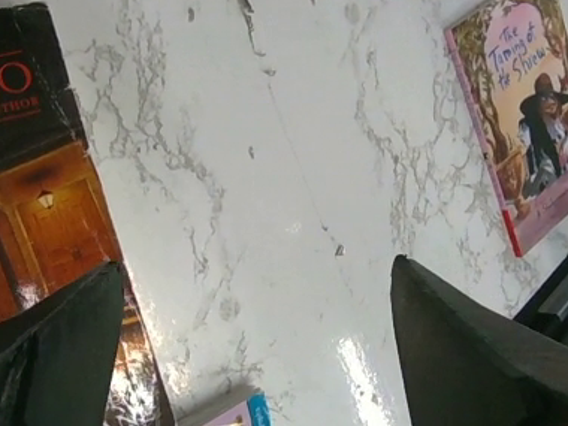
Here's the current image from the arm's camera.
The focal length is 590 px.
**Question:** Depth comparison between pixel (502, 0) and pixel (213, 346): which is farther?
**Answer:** Pixel (502, 0).

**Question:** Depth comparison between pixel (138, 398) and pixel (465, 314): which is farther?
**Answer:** Pixel (138, 398).

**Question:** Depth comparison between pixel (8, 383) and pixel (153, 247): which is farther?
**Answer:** Pixel (153, 247).

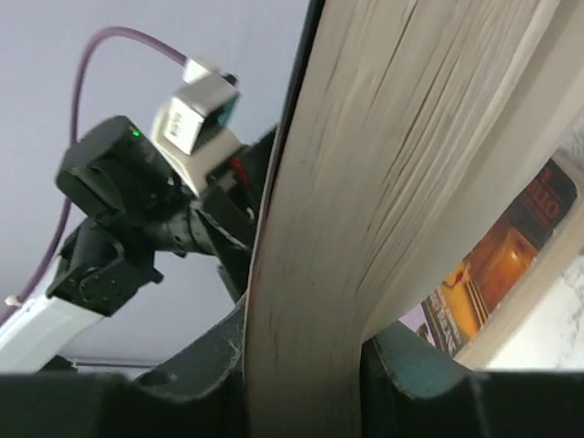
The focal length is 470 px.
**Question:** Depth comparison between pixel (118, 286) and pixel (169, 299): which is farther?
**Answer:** Pixel (169, 299).

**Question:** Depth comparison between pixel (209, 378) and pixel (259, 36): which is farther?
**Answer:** Pixel (259, 36).

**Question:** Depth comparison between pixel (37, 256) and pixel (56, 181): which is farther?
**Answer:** Pixel (37, 256).

